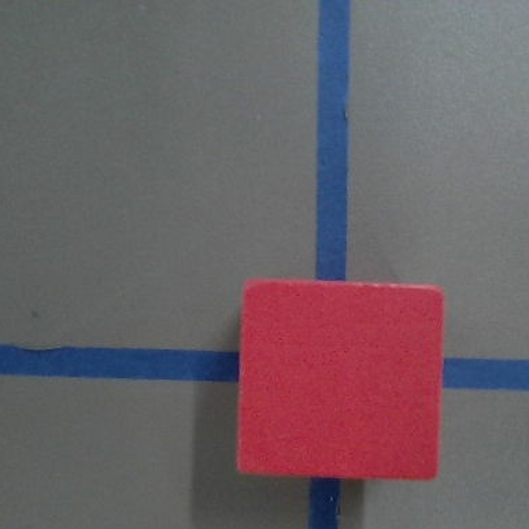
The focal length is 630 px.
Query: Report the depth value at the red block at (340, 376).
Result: Roughly 16cm
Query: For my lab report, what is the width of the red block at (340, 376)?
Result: Roughly 5cm
